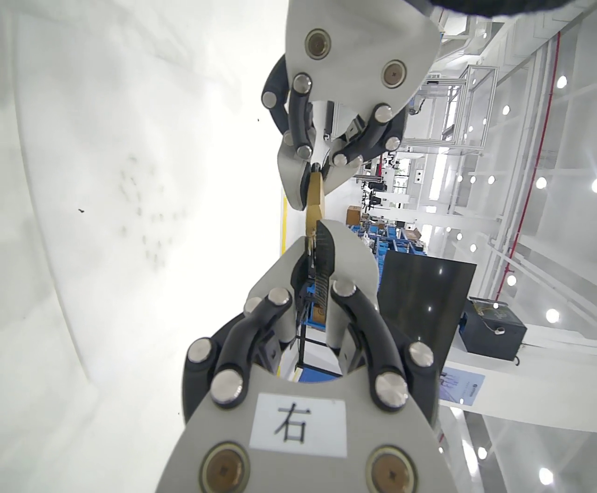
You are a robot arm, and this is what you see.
**Question:** Which one is more in the foreground, the point at column 419, row 308 or the point at column 251, row 365? Reply in plain English.
**Answer:** Comparing the point at column 419, row 308 with the point at column 251, row 365, the nearer to the camera is the point at column 251, row 365.

**Question:** The point at column 513, row 99 and the brass key located at column 310, row 229: which one is nearer to the camera? Reply in plain English.
**Answer:** Of the point at column 513, row 99 and the brass key located at column 310, row 229, the one in front from the camera's view is the brass key located at column 310, row 229.

**Question:** State how much farther from the camera the point at column 152, row 121 is than the padlock located at column 316, row 188. No need to be exact. Reply in plain English.
**Answer:** The point at column 152, row 121 is more remote from the camera than the padlock located at column 316, row 188 by 8 centimeters.

